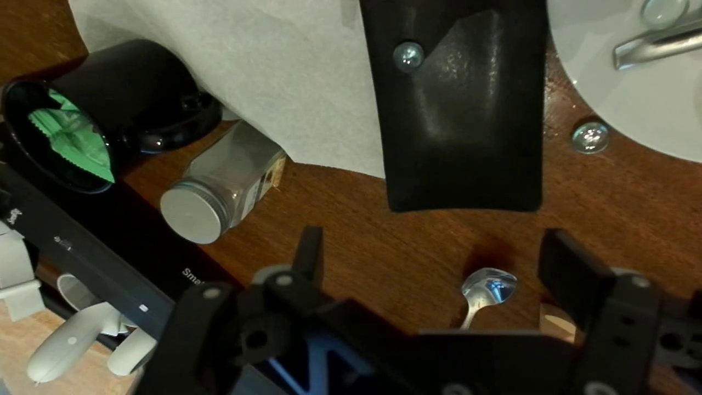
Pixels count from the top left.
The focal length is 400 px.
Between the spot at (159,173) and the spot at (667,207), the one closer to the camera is the spot at (667,207).
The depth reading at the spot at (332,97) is twenty-nine centimetres.
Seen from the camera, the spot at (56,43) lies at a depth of thirty-four centimetres.
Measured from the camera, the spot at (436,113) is twenty-six centimetres away.
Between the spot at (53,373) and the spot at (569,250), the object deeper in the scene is the spot at (53,373).
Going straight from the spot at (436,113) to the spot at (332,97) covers eight centimetres.
